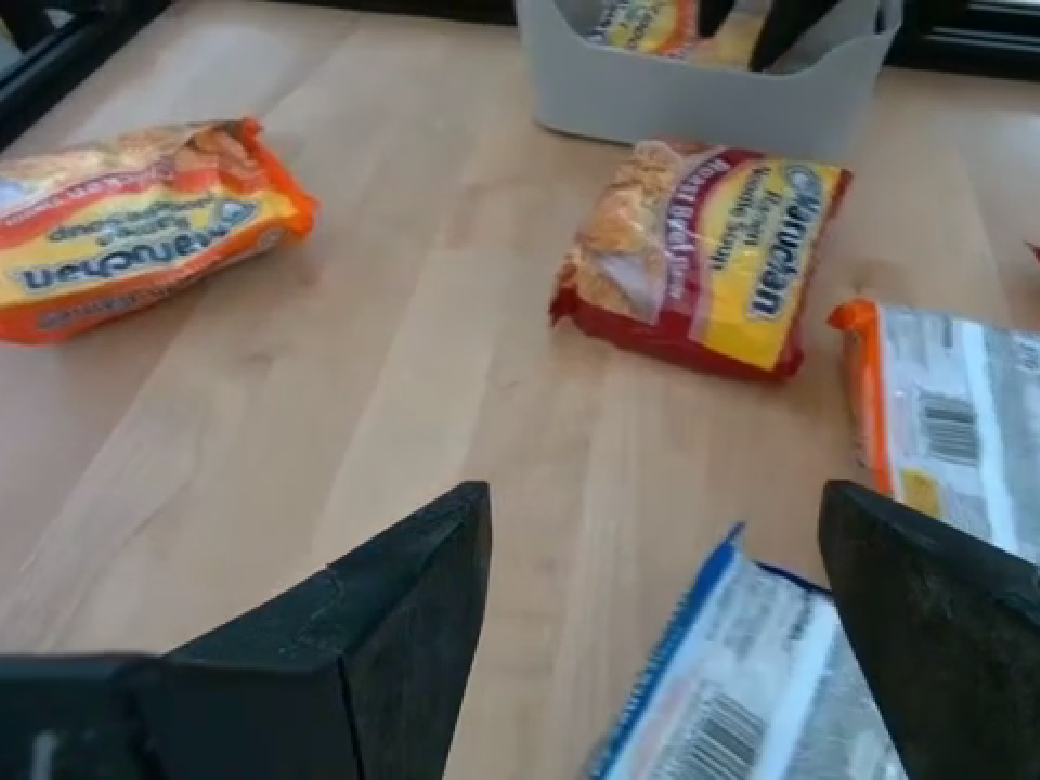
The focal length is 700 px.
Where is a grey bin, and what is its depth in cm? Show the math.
Position in the image: (620, 96)
Edge pixels: (534, 81), (874, 81)
Size in the image = 874 - 534 = 340 px
True size ≈ 17.2 cm
Distance from the camera = focal length · true size / size in the image = 700 · 17.2 / 340 = 35.4 cm
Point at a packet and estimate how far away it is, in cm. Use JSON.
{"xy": [100, 224], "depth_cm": 29.7}
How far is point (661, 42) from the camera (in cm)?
39.6
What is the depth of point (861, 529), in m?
0.09
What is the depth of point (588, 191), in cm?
37.1
